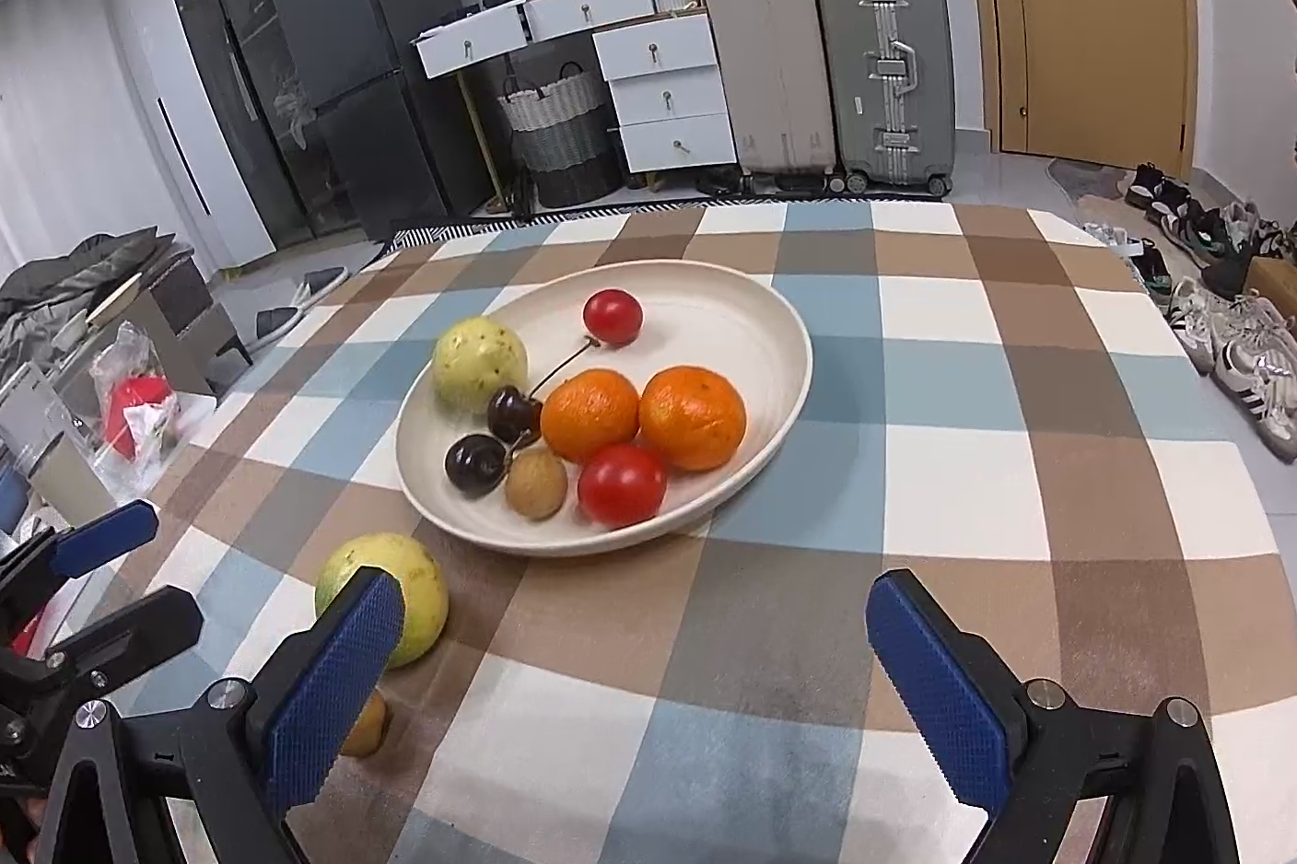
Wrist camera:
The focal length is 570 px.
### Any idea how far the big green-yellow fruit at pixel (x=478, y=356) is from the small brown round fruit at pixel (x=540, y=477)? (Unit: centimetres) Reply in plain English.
The big green-yellow fruit at pixel (x=478, y=356) and the small brown round fruit at pixel (x=540, y=477) are 8.4 centimetres apart.

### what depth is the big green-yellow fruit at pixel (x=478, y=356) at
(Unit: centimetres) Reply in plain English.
From the lens, the big green-yellow fruit at pixel (x=478, y=356) is about 28.4 centimetres away.

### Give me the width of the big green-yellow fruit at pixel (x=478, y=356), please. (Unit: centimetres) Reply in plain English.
The true width of the big green-yellow fruit at pixel (x=478, y=356) is 5.3 centimetres.

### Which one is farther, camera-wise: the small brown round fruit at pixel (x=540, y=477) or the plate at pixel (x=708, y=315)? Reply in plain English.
From the camera's viewpoint, the farther of the small brown round fruit at pixel (x=540, y=477) and the plate at pixel (x=708, y=315) is the plate.

